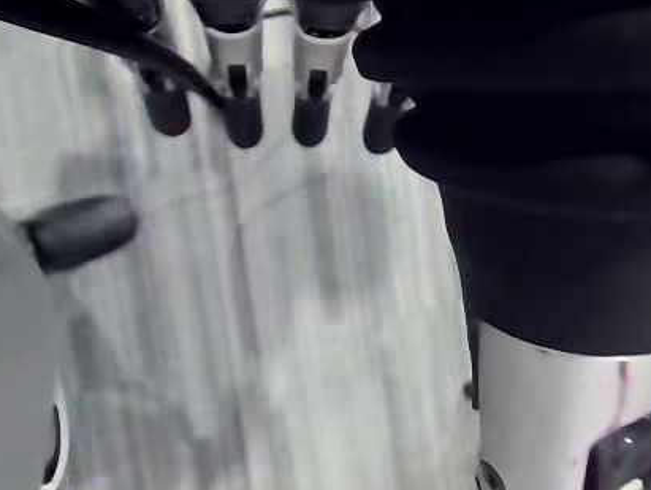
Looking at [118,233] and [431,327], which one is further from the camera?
[431,327]

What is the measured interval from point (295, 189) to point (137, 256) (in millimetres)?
216

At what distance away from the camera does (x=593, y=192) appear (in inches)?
2.55

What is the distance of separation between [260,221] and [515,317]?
0.539 meters

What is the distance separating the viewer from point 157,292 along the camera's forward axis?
570 millimetres

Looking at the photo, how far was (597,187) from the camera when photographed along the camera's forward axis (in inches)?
2.53

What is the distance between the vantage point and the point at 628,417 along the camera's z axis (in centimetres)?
9.0

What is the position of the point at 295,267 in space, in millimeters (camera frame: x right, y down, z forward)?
(-41, 29, 629)

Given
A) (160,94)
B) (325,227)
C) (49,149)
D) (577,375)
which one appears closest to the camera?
(577,375)

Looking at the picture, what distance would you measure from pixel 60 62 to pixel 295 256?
359mm

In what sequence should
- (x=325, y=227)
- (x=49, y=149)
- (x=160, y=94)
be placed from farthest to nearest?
(x=325, y=227), (x=49, y=149), (x=160, y=94)

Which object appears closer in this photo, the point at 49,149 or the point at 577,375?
the point at 577,375

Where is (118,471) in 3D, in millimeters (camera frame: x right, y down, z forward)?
(-254, 276, 569)

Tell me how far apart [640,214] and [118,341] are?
0.583 metres

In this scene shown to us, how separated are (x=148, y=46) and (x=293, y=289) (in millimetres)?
529

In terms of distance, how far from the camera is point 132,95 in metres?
0.547

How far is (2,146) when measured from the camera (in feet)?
1.640

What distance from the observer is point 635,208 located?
6.4cm

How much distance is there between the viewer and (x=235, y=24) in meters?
0.137

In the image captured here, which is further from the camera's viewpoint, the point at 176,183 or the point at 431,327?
the point at 431,327

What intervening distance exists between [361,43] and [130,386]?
1.922 ft

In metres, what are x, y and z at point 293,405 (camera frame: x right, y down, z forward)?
(-0.043, 0.212, 0.638)

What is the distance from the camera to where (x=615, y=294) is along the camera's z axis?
0.076 m
